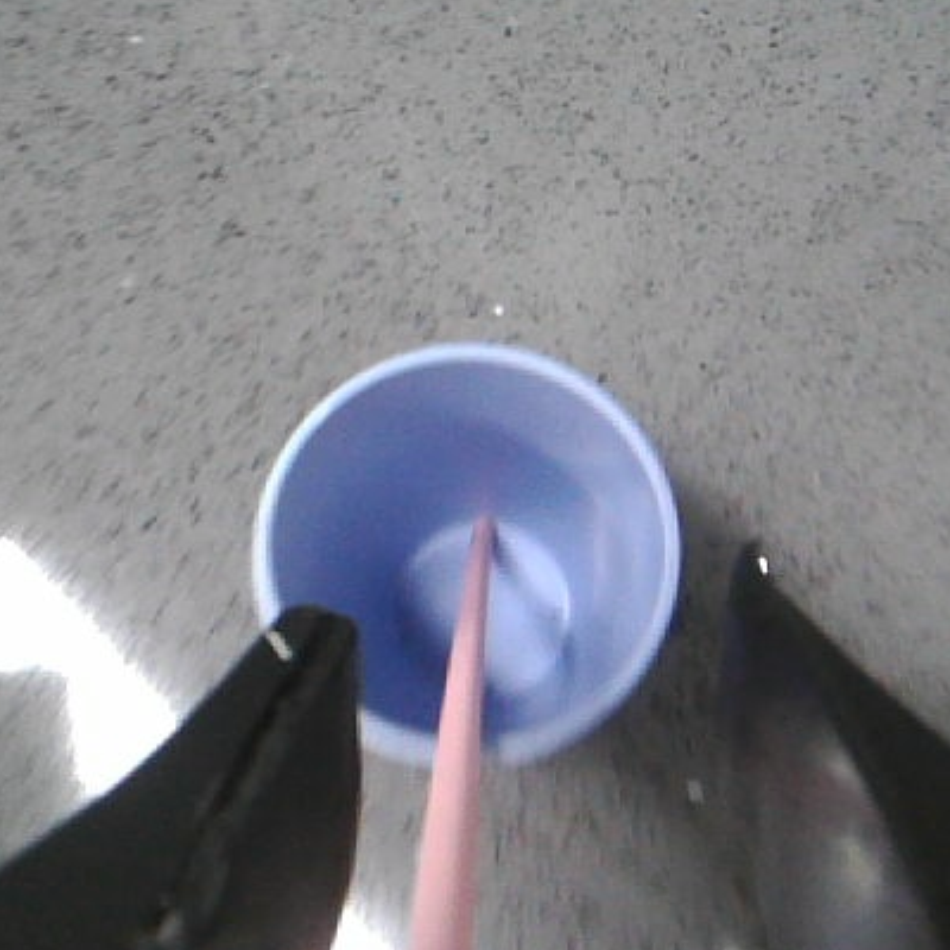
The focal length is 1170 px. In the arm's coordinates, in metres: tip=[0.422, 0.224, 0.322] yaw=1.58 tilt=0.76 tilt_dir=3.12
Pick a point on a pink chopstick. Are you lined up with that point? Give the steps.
Pink chopstick: pixel (447, 865)
Spot straight below the gripper: (522, 760)
Offset right in the image: about -0.012 m
Offset up in the image: about -0.017 m
Image right, in the arm's axes = (cos(yaw), sin(yaw)) = (cos(1.58), sin(1.58)) = (-0.009, 1.000)
Image up, in the arm's axes = (-sin(yaw), cos(yaw)) = (-1.000, -0.009)
Move = offset right * image right + offset up * image up = -0.012 * (-0.009, 1.000) + (-0.017) * (-1.000, -0.009) = (0.017, -0.012) m
Goal = tip + move = (0.422, 0.224) + (0.017, -0.012) = (0.439, 0.212) m
Length of the move = sqrt(0.017^2 + (-0.012)^2) = 0.021 m
Lined up (within 0.02 m)? 0.021 >= 0.02, so no
